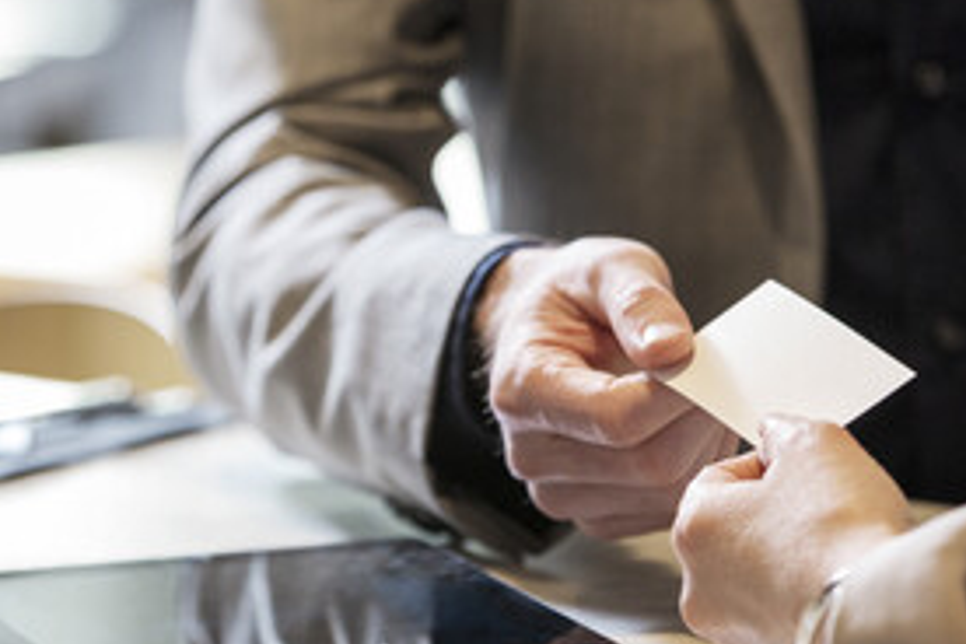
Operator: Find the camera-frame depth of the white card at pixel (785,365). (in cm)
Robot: 122.7 centimeters
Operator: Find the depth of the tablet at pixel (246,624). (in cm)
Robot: 124.6 centimeters
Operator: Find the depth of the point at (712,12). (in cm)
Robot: 169.5 centimeters
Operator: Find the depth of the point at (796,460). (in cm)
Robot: 119.3 centimeters
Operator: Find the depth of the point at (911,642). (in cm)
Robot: 110.7 centimeters
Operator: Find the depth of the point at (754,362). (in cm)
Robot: 123.3 centimeters
